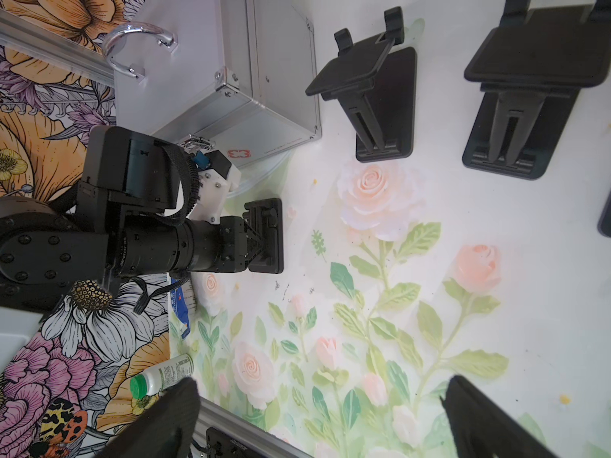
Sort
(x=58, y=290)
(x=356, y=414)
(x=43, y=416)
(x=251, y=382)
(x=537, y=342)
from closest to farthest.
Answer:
1. (x=58, y=290)
2. (x=537, y=342)
3. (x=356, y=414)
4. (x=251, y=382)
5. (x=43, y=416)

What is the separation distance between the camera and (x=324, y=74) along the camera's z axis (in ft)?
0.811

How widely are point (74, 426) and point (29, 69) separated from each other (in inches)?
25.97

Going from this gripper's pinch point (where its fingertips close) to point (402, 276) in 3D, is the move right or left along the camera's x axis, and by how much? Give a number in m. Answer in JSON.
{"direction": "right", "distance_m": 0.111}

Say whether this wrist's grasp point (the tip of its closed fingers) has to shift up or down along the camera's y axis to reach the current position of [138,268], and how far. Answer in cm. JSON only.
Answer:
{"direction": "up", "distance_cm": 2.0}

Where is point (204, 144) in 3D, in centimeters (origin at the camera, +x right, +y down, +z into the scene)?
(-13.4, -10.5, 35.7)

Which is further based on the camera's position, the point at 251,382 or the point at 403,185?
the point at 251,382

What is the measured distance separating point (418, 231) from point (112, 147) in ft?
0.990

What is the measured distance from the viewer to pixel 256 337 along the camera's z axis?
0.454 meters

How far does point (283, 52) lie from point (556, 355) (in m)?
0.411

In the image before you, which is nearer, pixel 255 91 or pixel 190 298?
pixel 255 91

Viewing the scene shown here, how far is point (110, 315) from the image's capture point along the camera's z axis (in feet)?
1.968

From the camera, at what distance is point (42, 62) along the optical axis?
21.68 inches

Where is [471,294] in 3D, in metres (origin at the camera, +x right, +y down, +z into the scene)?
(0.176, 0.065, 0.259)

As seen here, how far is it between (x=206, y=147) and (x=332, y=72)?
20.4 centimetres

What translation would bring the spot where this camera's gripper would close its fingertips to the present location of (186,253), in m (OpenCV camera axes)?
(-0.131, -0.029, 0.186)

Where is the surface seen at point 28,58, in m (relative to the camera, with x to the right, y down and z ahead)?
(-0.523, -0.301, 0.534)

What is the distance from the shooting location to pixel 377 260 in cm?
32.1

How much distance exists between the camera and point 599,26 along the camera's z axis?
0.152 metres

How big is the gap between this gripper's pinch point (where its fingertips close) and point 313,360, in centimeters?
31.7

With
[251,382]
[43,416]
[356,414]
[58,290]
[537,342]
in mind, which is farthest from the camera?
[43,416]

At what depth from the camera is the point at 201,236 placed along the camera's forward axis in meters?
0.300

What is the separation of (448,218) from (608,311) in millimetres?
145

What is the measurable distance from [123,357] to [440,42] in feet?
2.656

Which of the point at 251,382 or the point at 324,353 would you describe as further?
the point at 251,382

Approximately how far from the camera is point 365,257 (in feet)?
1.087

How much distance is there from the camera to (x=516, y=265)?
236 millimetres
